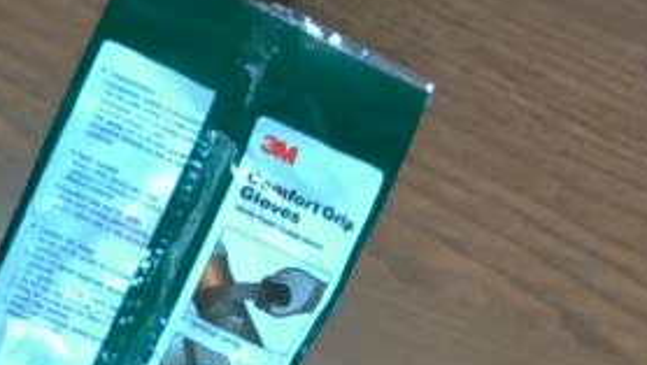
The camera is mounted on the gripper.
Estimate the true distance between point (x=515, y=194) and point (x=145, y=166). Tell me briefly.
Roughly 6.4 in in a straight line.
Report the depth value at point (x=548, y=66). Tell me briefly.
Depth: 13.6 in.
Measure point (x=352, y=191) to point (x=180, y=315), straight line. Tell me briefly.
~3.4 in
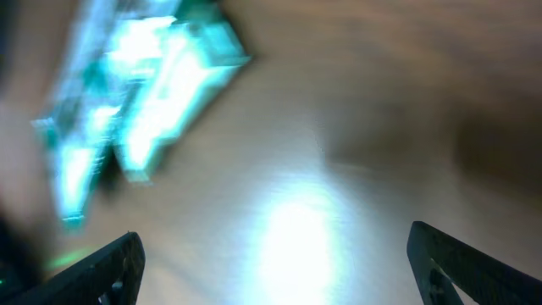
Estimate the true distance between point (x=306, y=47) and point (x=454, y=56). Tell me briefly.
Roughly 2.7 in in a straight line.
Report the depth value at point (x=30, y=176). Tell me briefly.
Depth: 11.9 in.
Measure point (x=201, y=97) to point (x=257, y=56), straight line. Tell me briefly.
~1.9 in
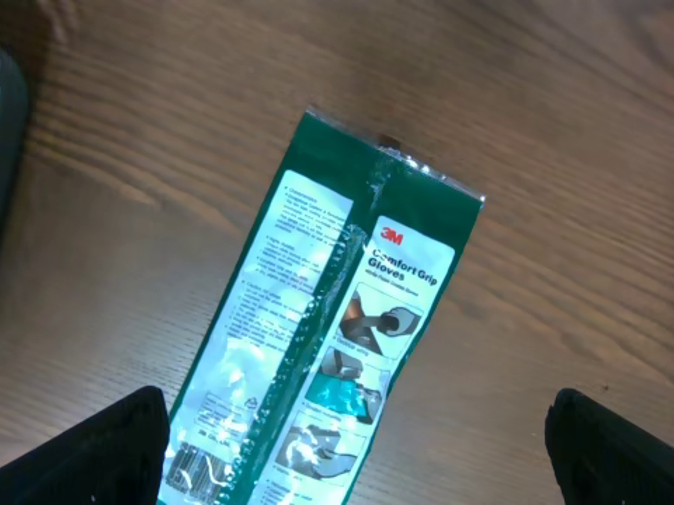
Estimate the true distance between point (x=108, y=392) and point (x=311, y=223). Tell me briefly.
Roughly 7.2 in in a straight line.
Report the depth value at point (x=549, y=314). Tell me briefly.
Depth: 12.9 in.
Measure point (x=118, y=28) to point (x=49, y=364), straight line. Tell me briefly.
~9.1 in
